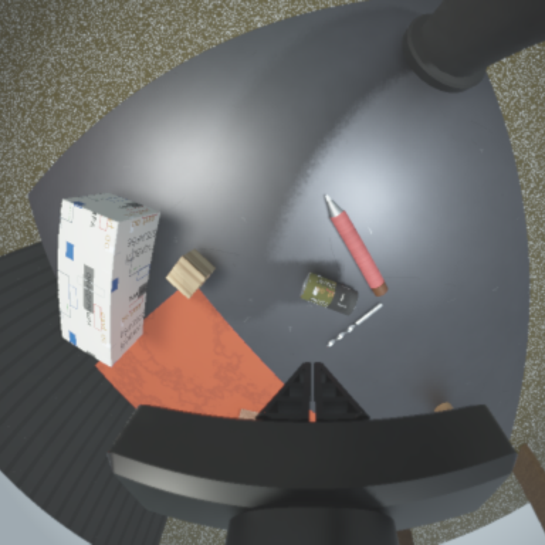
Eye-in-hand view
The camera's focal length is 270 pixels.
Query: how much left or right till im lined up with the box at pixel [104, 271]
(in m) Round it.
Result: Left: 0.18 m
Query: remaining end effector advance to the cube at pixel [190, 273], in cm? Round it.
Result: Approx. 11 cm
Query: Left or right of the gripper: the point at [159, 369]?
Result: Left
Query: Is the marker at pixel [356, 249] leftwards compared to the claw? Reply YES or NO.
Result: NO
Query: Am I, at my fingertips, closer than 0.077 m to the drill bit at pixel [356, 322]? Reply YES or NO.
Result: NO
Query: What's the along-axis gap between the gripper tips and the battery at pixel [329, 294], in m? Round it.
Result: Approx. 0.11 m
